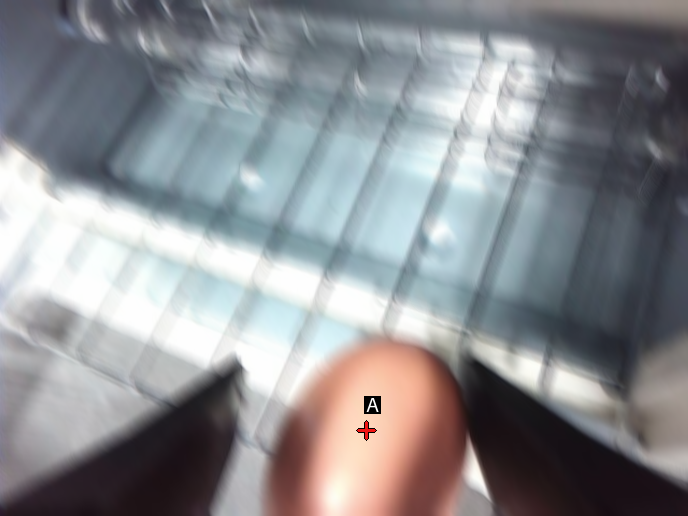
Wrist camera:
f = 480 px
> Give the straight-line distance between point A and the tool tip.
2.9 centimetres
